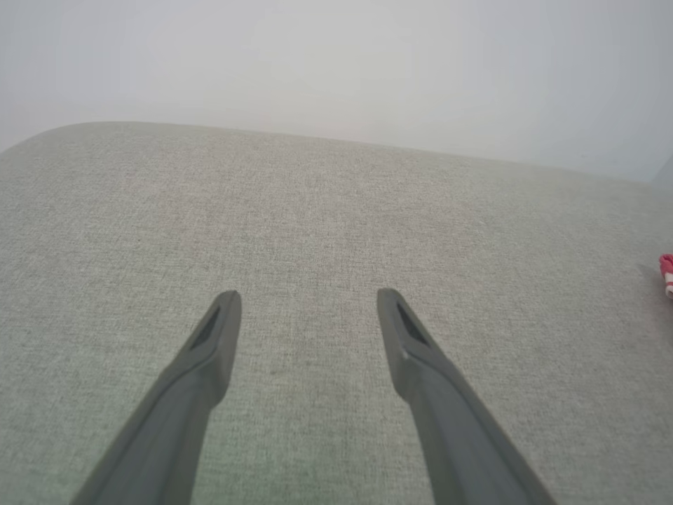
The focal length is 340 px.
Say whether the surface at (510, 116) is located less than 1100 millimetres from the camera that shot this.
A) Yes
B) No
A
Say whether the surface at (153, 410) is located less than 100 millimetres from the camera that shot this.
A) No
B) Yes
B
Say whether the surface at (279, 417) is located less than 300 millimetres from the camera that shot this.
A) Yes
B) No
A
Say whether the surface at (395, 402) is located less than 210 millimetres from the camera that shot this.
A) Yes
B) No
A
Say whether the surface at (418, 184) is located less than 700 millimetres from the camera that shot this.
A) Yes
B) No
A
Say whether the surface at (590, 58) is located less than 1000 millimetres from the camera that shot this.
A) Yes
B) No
A
